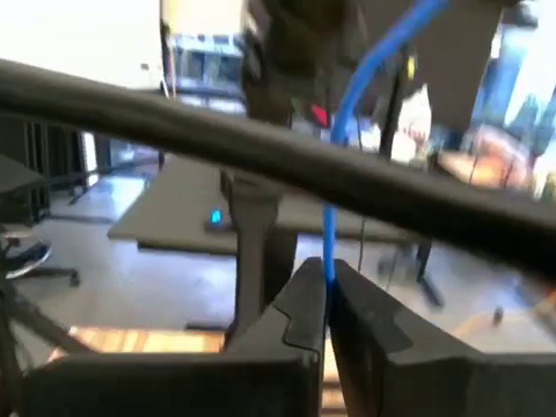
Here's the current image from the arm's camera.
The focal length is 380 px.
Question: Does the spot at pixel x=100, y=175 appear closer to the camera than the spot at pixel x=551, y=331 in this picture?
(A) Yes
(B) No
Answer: B

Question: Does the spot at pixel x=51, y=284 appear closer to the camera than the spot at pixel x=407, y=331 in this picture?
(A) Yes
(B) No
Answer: B

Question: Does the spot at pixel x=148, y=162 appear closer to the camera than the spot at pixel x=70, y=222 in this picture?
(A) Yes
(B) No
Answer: B

